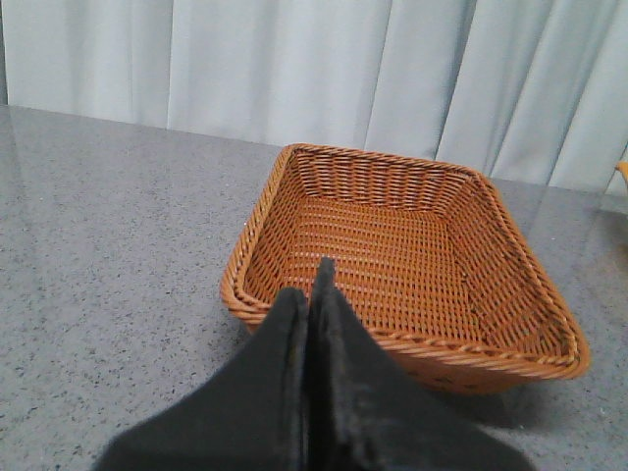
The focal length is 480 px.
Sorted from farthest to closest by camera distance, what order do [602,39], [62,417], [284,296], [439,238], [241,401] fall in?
[602,39]
[439,238]
[62,417]
[284,296]
[241,401]

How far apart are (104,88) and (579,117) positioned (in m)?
0.725

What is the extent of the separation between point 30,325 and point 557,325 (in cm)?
37.1

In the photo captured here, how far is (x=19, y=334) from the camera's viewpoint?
0.341 metres

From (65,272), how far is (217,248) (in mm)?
132

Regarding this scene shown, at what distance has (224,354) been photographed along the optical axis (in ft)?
1.144

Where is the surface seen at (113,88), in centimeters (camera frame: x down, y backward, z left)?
(-19.2, -74.5, 31.0)

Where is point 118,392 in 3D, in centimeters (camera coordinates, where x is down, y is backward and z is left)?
(11.3, -30.9, 12.5)

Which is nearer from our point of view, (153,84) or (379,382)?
(379,382)

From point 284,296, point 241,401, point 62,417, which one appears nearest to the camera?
point 241,401

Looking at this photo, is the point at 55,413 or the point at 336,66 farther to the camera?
the point at 336,66

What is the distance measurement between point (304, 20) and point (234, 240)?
1.223 feet

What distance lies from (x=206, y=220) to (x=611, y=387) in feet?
1.304

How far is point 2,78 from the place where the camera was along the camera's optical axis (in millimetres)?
747

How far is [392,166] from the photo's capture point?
580mm

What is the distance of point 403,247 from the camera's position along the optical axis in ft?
1.650

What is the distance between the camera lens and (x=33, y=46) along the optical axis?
2.359 ft

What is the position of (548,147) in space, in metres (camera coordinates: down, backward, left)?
(-0.104, -0.763, -0.367)

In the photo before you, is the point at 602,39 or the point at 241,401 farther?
the point at 602,39

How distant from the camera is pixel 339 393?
71 millimetres

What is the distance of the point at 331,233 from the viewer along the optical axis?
513mm

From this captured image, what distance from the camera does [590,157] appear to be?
0.758 m

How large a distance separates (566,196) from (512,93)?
179mm
